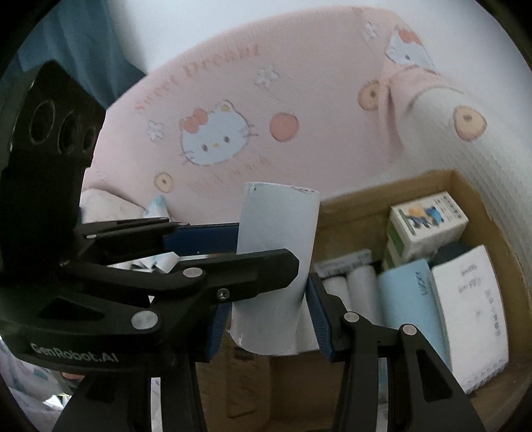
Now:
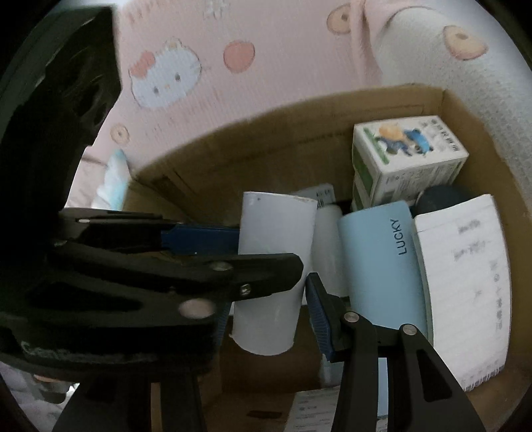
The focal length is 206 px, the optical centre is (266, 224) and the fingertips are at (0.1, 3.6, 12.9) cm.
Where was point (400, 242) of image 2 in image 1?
[422, 286]
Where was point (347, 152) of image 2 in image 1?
[383, 225]
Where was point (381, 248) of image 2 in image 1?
[408, 293]
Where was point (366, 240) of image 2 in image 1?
[399, 288]
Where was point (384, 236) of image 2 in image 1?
[411, 284]
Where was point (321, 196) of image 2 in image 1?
[361, 259]
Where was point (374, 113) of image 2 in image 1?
[404, 196]
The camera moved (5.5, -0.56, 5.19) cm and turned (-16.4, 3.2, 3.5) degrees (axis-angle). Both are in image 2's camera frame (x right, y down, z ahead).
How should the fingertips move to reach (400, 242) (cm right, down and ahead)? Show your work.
In image 1: (422, 286)
Lens distortion: too large to triangulate
Estimated depth ~ 11.6 cm
Right of the camera ~ 8.9 cm
Down from the camera ~ 1.2 cm
Offset = (right, down, depth) - fingertips = (8.9, 1.2, 11.6) - (0.1, 3.6, 12.9) = (8.8, -2.4, -1.3) cm
If I closed now, would that point be between the fingertips? no
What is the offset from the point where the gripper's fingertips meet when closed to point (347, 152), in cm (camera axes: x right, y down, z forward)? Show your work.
In image 1: (383, 225)
Lens distortion: too large to triangulate
Estimated depth ~ 17.0 cm
Right of the camera ~ 7.4 cm
Down from the camera ~ -6.6 cm
Offset = (right, down, depth) - fingertips = (7.4, -6.6, 17.0) - (0.1, 3.6, 12.9) = (7.3, -10.2, 4.1) cm
If I closed now, would that point be between the fingertips? no
